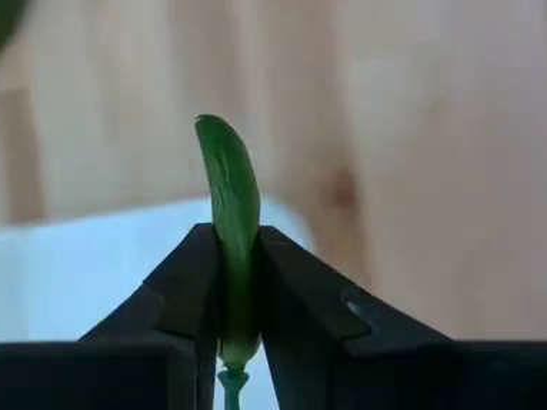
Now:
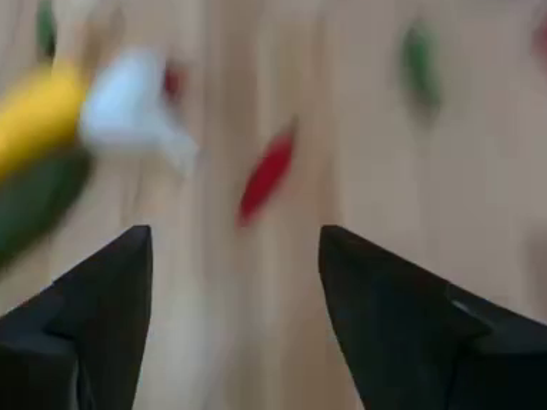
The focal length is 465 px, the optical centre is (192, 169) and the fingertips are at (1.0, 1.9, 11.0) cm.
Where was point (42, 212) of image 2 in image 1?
out of view
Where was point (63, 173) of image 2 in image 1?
out of view
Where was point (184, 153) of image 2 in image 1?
out of view
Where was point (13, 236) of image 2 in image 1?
out of view
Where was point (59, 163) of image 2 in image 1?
out of view
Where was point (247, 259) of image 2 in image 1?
[219, 3]
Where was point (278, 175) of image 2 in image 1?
out of view
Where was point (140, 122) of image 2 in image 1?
out of view
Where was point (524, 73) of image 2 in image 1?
out of view
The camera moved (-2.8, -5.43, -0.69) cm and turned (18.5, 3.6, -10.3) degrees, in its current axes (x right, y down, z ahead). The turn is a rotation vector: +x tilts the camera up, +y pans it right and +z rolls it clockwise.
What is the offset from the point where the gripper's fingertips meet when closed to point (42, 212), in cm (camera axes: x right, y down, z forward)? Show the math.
Same point in image 1: out of view, so can't triangulate
Depth by eye ~ 27.5 cm
Right of the camera = (x - centre x) * depth / focal length = (42 - 192) * 27.5 / 465 = -8.9 cm
Down from the camera = (y - centre y) * depth / focal length = (212 - 169) * 27.5 / 465 = 2.5 cm
Offset = (right, down, depth) - fingertips = (-8.9, 2.5, 27.5) - (1.0, 1.9, 11.0) = (-9.9, 0.6, 16.5) cm
Is that point where the fingertips would close? no
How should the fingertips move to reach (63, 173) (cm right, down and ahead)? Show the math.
Same point in image 1: out of view, so can't triangulate
Depth by eye ~ 28.2 cm
Right of the camera = (x - centre x) * depth / focal length = (63 - 192) * 28.2 / 465 = -7.8 cm
Down from the camera = (y - centre y) * depth / focal length = (173 - 169) * 28.2 / 465 = 0.2 cm
Offset = (right, down, depth) - fingertips = (-7.8, 0.2, 28.2) - (1.0, 1.9, 11.0) = (-8.8, -1.7, 17.2) cm
Is that point where the fingertips would close? no
